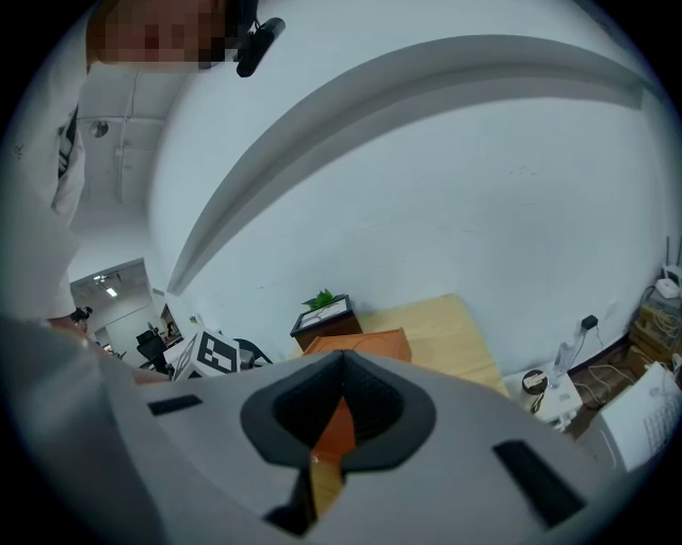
What depth does the camera see the container at <362, 344> at? I need it in cm. Answer in a sentence. Answer: In this image, the depth of the container at <362, 344> is roughly 34.9 centimetres.
need distance the container at <362, 344> to point <435, 256>
I need it in cm. Answer in a sentence. Answer: A string stretched from the container at <362, 344> to point <435, 256> would measure 37.0 centimetres.
Distance of point <384, 139> from camera < 100 centimetres? Answer: yes
What's the depth to point <456, 190>? I need it in cm. Answer in a sentence. Answer: The range from the camera to point <456, 190> is 40.4 centimetres.
Point <405, 341> and point <306, 317>: distance? I need it in cm. Answer in a sentence. Answer: As the crow flies, point <405, 341> to point <306, 317> is 35.8 centimetres.
